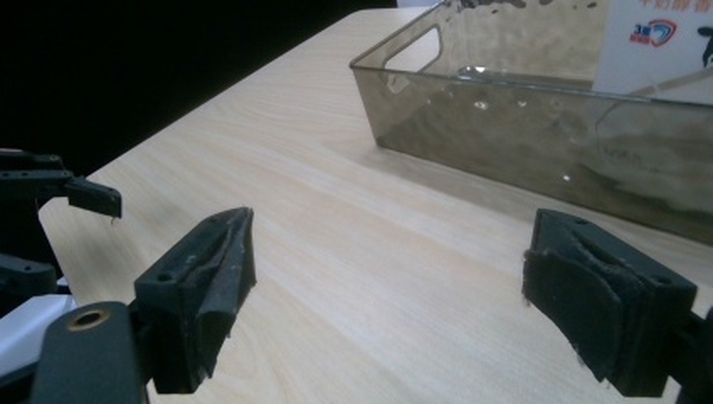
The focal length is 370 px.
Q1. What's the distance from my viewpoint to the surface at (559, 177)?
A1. 0.21 meters

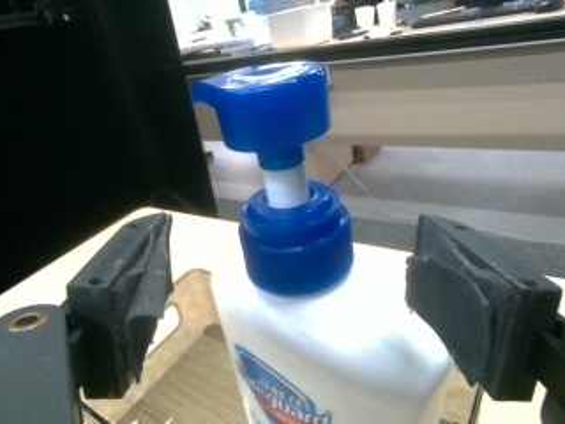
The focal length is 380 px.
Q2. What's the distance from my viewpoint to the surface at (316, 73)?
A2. 0.10 meters

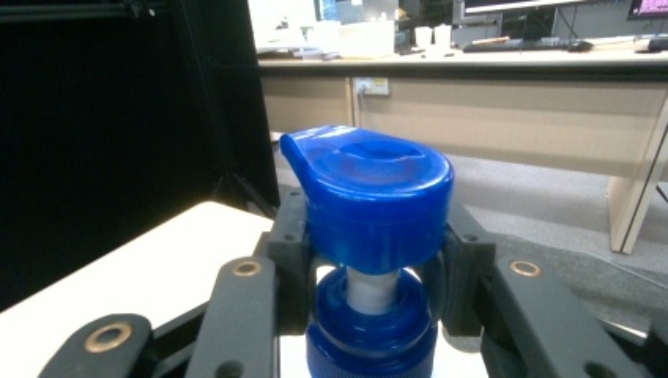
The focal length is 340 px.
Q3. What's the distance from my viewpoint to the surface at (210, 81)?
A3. 1.34 meters

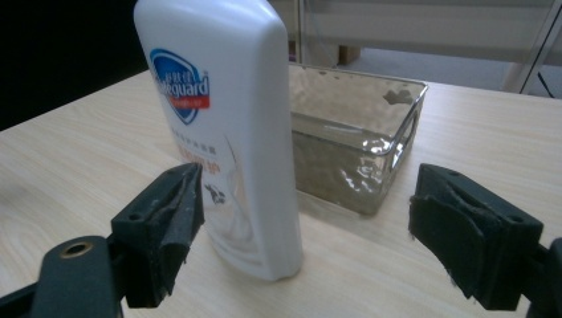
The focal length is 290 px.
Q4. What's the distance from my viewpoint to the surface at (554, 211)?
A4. 0.26 meters

